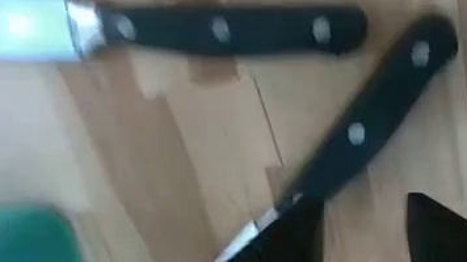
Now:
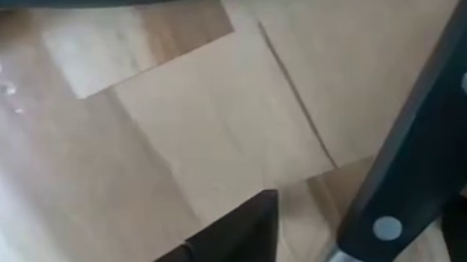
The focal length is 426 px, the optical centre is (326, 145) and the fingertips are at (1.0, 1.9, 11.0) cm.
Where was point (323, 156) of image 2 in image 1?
[277, 158]
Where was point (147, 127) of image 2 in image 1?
[180, 123]
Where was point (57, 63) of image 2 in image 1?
[135, 76]
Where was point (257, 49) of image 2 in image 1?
[250, 91]
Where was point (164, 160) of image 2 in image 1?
[185, 143]
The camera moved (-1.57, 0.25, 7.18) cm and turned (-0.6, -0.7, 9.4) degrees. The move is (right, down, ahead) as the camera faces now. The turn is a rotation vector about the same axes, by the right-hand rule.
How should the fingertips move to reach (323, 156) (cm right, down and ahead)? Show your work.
Same point in image 1: (277, 158)
Lens distortion: small
Without the rotation = (277, 158) rotated by (0.6, 0.7, -9.4) degrees = (285, 161)
Shift in x = 285 - 323 = -38 px
Pixels from centre = 285 - 326 = -41 px
Depth = (focal length * move right - pixels from centre * move ahead) / shift = (426 * (-1.57) - (-41) * 7.18) / (-38) = (-668.82 - (-294.38)) / (-38) = -374.44 / (-38) = 9.9 cm
Right of the camera = (x - centre x) * depth / focal length = (323 - 326) * 9.9 / 426 = -0.1 cm
Down from the camera = (y - centre y) * depth / focal length = (156 - 145) * 9.9 / 426 = 0.3 cm
Offset = (right, down, depth) - fingertips = (-0.1, 0.3, 9.9) - (1.0, 1.9, 11.0) = (-1.1, -1.6, -1.1) cm
Between the fingers? no
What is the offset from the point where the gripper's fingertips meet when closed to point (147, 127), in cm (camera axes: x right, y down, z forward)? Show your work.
Same point in image 1: (180, 123)
Lens distortion: small
Without the rotation = (180, 123) rotated by (0.6, 0.7, -9.4) degrees = (184, 142)
Shift in x = 184 - 147 = 37 px
Pixels from centre = 184 - 326 = -142 px
Depth = (focal length * move right - pixels from centre * move ahead) / shift = (426 * (-1.57) - (-142) * 7.18) / 37 = (-668.82 - (-1019.56)) / 37 = 350.74 / 37 = 9.5 cm
Right of the camera = (x - centre x) * depth / focal length = (147 - 326) * 9.5 / 426 = -4.0 cm
Down from the camera = (y - centre y) * depth / focal length = (127 - 145) * 9.5 / 426 = -0.4 cm
Offset = (right, down, depth) - fingertips = (-4.0, -0.4, 9.5) - (1.0, 1.9, 11.0) = (-5.0, -2.3, -1.5) cm
Between the fingers? no
